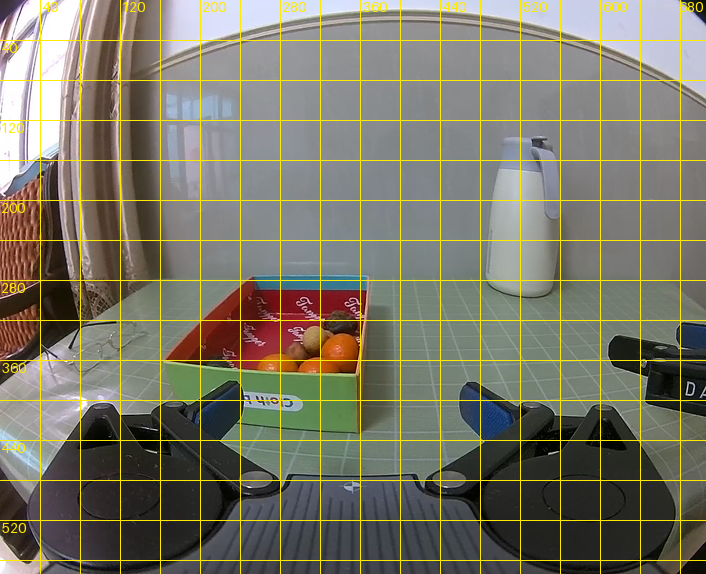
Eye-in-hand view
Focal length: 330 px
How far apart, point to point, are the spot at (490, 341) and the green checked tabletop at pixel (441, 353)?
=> 7.3 centimeters
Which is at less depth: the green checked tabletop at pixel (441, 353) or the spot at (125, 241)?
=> the green checked tabletop at pixel (441, 353)
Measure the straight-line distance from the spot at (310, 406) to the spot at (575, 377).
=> 28.4 centimeters
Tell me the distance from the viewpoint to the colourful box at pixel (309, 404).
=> 24.6 centimeters
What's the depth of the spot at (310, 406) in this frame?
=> 24.6 centimeters
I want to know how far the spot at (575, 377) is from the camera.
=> 29.9 centimeters
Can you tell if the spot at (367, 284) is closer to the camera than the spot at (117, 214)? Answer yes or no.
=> yes
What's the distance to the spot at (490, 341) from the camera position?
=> 39.0 centimeters
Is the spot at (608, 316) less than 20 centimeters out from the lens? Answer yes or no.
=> no
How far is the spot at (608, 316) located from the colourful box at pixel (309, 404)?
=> 49.3 centimeters
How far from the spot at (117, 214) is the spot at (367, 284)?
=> 64.2 centimeters
